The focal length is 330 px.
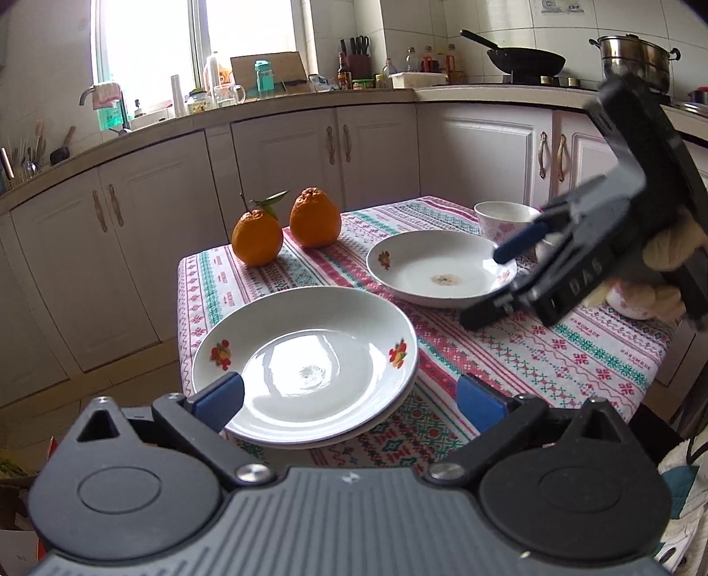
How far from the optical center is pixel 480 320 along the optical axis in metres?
0.188

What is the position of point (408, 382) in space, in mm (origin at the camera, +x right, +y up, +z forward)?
(38, -56, 214)

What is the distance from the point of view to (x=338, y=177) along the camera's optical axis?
1186 millimetres

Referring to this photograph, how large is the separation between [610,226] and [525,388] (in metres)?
0.162

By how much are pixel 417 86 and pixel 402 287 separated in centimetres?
118.1

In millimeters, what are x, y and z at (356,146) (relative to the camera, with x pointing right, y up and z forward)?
(23, 574, 1163)

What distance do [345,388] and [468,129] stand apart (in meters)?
1.103

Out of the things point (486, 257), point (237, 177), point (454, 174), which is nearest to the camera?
point (486, 257)

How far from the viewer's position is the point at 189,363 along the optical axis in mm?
302

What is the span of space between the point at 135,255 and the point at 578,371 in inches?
45.96

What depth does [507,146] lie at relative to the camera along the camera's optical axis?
0.906 meters

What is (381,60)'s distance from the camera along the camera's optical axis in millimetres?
1307

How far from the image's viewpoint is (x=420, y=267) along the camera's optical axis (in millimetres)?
433

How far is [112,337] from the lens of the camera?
0.979 meters

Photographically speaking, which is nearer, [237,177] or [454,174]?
[237,177]

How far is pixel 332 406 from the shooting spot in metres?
0.242

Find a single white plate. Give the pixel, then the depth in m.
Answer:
(443, 270), 0.421 m

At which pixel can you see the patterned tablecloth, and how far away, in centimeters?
[575, 355], 25.9 centimeters
